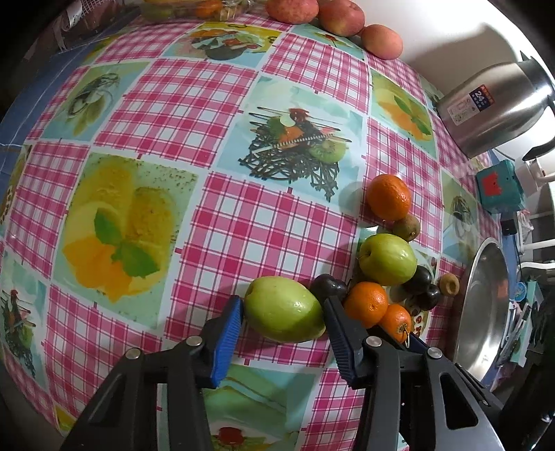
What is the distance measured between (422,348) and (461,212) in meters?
0.204

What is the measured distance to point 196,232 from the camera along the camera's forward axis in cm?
13.7

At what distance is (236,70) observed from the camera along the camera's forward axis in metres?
0.157

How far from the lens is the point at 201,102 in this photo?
14.7 cm

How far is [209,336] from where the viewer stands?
7.9cm

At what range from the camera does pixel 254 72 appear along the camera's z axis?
16.1 centimetres

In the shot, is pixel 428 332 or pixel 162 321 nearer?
pixel 162 321

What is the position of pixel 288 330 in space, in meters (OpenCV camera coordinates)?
(0.004, 0.047, 0.111)

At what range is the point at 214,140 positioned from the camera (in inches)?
5.79

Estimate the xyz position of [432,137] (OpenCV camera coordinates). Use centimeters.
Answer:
(21.3, -15.1, 21.7)

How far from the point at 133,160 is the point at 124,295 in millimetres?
104

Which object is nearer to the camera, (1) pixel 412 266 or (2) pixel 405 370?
(2) pixel 405 370

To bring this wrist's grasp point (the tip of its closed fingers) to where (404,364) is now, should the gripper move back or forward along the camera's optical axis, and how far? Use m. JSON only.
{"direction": "back", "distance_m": 0.067}

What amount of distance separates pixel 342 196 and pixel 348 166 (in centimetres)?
3.1

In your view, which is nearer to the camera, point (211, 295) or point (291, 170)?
point (211, 295)

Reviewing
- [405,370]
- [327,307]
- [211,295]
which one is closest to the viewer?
[405,370]

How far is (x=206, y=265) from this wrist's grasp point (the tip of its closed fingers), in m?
0.054

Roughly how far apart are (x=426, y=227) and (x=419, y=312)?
90 mm

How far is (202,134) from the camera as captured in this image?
0.145 metres

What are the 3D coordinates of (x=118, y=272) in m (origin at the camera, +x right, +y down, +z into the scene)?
(-0.116, 0.020, 0.119)

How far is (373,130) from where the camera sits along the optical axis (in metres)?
0.187

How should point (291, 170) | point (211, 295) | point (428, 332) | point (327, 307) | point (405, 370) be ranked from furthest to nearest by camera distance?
1. point (428, 332)
2. point (291, 170)
3. point (211, 295)
4. point (327, 307)
5. point (405, 370)

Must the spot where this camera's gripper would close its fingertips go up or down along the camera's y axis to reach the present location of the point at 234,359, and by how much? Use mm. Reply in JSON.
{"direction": "down", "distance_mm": 47}

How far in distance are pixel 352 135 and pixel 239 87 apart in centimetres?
11.7

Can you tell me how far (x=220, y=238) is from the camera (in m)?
0.141

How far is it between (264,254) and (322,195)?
65mm

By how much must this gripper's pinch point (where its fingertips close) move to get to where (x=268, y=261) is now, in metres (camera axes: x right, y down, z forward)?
(-0.009, -0.023, 0.017)
